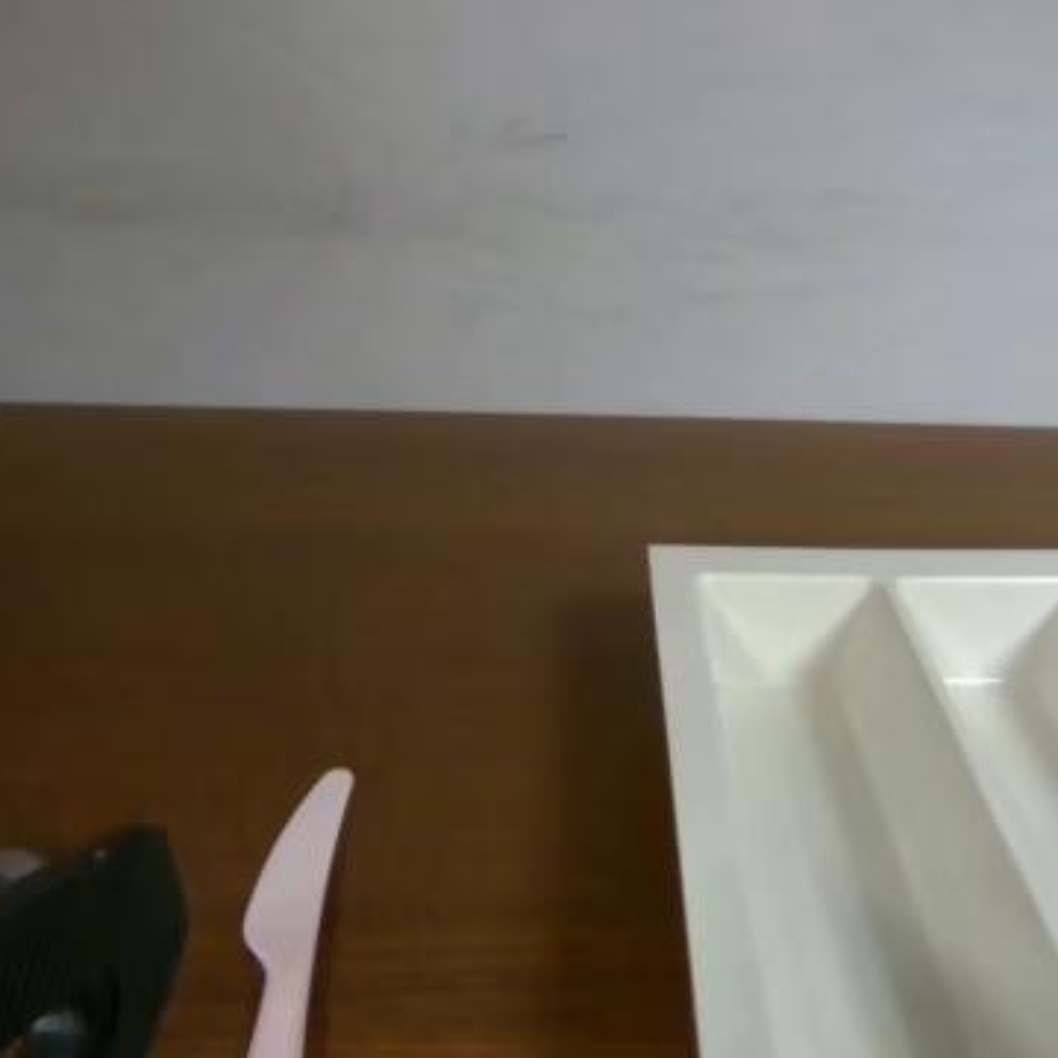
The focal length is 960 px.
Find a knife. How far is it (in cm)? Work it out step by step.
Pixel: (289, 897)
Opposite edges: (250, 905), (320, 918)
Size in the image = √((320 − 250)² + (918 − 905)²) = 71 px
True size ≈ 2.2 cm
Distance from the camera = focal length × true size ÷ size in the image = 960 × 2.2 ÷ 71 = 29.7 cm
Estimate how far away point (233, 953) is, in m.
0.270
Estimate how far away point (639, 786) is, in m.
0.334
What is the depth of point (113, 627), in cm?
39.7
